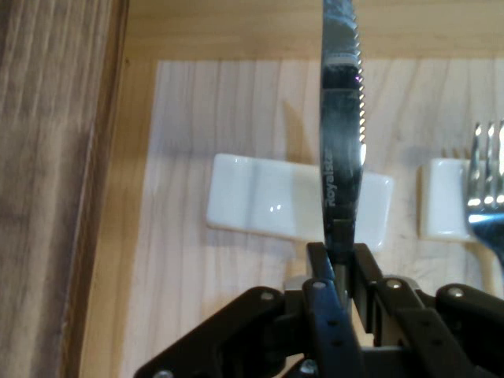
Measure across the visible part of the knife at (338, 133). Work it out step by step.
True span ~ 1.4 cm
Edge pixels: (320, 133), (363, 133)
Span in pixels = 363 - 320 = 43 px
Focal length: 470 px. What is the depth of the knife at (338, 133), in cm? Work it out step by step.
Distance from the camera = focal length * true span / span in pixels = 470 * 1.4 / 43 = 15.3 cm
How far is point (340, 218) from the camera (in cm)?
17.0
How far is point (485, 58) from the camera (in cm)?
28.6
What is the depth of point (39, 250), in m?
0.197
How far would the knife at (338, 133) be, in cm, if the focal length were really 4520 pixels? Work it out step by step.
Distance from the camera = focal length * true span / span in pixels = 4520 * 1.4 / 43 = 147.2 cm
